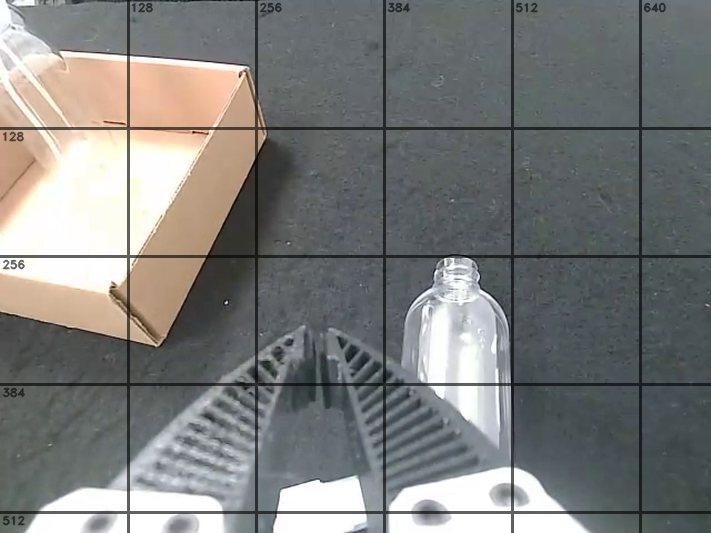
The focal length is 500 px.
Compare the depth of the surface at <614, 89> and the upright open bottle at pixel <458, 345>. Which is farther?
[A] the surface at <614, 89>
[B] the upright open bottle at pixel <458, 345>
A

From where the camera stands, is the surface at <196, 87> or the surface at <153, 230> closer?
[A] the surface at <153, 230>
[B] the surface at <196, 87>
A

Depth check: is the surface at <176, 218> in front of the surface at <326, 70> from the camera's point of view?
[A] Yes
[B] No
A

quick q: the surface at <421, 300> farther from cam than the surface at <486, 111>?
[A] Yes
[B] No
B

